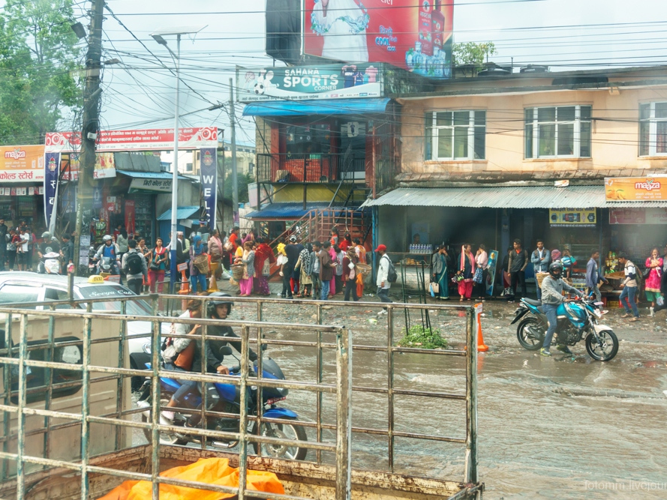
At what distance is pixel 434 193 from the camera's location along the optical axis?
20.5 m

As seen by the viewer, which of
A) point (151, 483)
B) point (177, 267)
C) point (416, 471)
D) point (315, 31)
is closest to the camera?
point (151, 483)

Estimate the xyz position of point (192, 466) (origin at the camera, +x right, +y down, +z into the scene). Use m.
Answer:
(-0.90, 1.38, 4.47)

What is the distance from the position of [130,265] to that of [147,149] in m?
7.88

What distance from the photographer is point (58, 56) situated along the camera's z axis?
40.0 m

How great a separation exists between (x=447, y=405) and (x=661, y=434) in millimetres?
2395

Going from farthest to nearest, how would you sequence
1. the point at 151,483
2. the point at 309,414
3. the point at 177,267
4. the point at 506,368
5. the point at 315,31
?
1. the point at 315,31
2. the point at 177,267
3. the point at 506,368
4. the point at 309,414
5. the point at 151,483

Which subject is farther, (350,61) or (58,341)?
(350,61)

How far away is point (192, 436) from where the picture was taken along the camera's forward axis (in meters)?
6.47

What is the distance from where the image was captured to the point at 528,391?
926 centimetres

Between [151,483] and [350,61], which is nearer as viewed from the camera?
[151,483]

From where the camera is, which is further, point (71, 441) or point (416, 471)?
point (416, 471)

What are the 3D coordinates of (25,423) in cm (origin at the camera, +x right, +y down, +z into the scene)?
(-191, 108, 437)

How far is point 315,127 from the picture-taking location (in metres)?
26.7

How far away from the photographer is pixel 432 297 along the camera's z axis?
19.7 m

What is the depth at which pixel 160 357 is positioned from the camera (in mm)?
3571

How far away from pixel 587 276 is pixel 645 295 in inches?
102

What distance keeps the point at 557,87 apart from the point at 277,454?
16191 millimetres

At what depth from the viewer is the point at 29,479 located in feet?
14.1

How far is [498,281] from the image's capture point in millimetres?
20527

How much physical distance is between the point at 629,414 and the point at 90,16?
14.0m

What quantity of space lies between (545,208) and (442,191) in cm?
329

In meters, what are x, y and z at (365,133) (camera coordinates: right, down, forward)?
(1.18, -4.28, 25.58)
